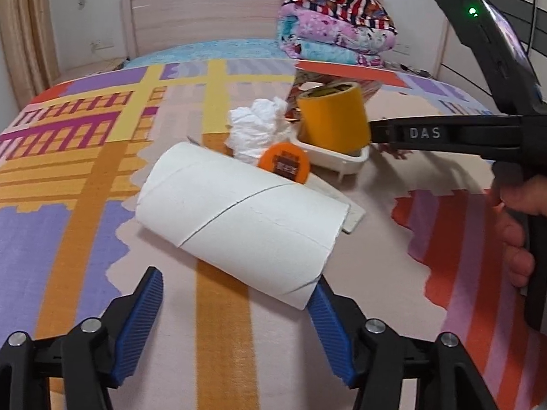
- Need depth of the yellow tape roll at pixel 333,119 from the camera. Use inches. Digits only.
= 6.2
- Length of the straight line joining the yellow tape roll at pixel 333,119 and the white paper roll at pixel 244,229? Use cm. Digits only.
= 9.9
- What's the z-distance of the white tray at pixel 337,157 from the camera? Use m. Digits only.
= 0.161
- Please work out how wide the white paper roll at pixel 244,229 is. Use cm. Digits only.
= 4.9
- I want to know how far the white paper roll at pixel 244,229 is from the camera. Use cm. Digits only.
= 11.2
